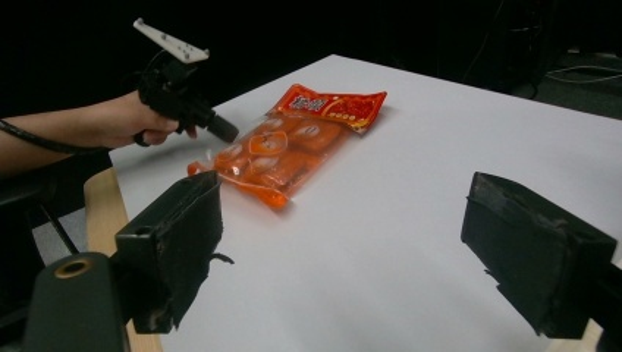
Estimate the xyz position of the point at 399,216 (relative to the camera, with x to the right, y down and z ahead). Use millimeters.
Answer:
(86, 39, 307)

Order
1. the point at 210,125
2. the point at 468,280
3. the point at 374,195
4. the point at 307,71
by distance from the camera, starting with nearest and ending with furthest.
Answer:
1. the point at 468,280
2. the point at 374,195
3. the point at 210,125
4. the point at 307,71

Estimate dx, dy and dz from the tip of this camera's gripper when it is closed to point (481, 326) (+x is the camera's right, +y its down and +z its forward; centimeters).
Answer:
(10.7, 9.6, 10.2)

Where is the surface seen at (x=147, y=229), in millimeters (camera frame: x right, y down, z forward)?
(-33, 11, 65)

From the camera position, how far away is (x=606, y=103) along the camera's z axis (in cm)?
140.0

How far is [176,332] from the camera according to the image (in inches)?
10.18

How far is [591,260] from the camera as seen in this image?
0.061 metres

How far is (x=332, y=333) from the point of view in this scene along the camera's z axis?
23.2 centimetres

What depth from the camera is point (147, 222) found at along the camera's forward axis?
0.068 m

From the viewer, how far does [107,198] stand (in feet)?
1.501

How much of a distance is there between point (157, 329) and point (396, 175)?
12.41 inches

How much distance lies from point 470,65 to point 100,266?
66.00 inches

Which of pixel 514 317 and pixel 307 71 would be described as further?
pixel 307 71

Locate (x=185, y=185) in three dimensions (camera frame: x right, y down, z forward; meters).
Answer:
(-0.034, 0.003, 0.087)

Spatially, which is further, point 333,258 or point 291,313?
point 333,258

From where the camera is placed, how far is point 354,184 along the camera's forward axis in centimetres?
35.8

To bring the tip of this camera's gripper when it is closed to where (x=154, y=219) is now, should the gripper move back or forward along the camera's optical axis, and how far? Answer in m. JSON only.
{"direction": "back", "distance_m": 0.044}

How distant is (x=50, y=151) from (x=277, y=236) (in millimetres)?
336

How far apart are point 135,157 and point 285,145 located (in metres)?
0.277

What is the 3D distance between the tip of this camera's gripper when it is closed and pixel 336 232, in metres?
0.202

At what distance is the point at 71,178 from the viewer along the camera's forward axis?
122.4 cm

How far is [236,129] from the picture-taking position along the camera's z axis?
454 millimetres

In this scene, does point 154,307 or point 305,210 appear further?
point 305,210

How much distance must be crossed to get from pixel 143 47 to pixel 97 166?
519 mm

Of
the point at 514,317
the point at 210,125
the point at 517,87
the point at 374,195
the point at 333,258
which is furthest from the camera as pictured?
the point at 517,87

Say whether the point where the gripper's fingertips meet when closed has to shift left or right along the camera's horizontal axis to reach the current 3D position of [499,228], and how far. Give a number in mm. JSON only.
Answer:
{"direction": "right", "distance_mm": 40}

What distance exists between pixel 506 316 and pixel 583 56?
85.76 inches
